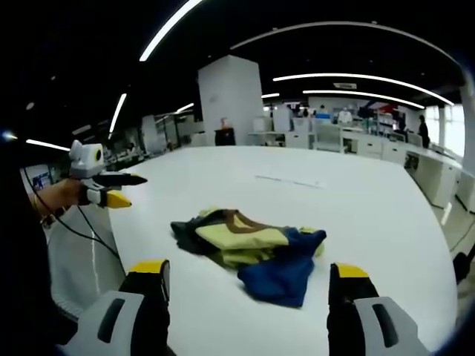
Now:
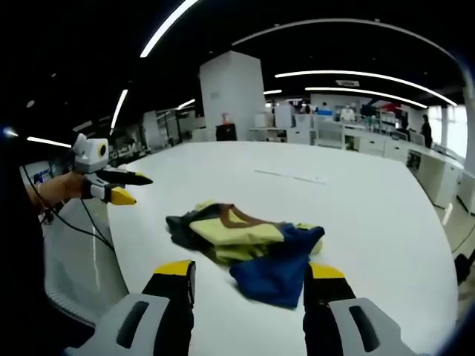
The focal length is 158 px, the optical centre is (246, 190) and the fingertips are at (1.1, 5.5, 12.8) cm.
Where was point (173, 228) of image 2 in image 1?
[178, 233]
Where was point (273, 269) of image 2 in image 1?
[279, 272]
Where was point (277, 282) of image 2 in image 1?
[283, 283]
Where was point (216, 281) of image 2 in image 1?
[223, 284]
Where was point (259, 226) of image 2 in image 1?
[264, 231]
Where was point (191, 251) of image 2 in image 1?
[197, 256]
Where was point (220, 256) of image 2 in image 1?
[227, 261]
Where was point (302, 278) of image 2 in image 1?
[306, 279]
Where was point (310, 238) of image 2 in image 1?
[313, 241]
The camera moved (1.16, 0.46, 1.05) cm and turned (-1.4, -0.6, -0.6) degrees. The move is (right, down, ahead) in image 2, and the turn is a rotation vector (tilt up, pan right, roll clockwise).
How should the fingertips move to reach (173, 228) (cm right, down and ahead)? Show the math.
Match in image 1: (178, 233)
Lens distortion: small
With the camera's turn undone = (178, 233) rotated by (1.4, 0.6, 0.6) degrees = (180, 228)
Disparity in x = 180 - 173 = 7 px, too small to triangulate
Depth: about 32.6 cm
Right of the camera: about -16.7 cm
Down from the camera: about 8.7 cm
From the fingertips = (right, down, depth) - fingertips = (-16.7, 8.7, 32.6) - (1.1, 5.5, 12.8) = (-17.8, 3.2, 19.8) cm
Would the fingertips close on that exact spot? no
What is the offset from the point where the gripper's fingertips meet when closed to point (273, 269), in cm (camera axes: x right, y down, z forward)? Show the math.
Match in image 1: (279, 272)
Lens distortion: too large to triangulate
Depth: about 20.6 cm
Right of the camera: about 3.9 cm
Down from the camera: about 11.5 cm
From the fingertips = (right, down, depth) - fingertips = (3.9, 11.5, 20.6) - (1.1, 5.5, 12.8) = (2.8, 6.0, 7.8) cm
Would the fingertips close on that exact spot? no
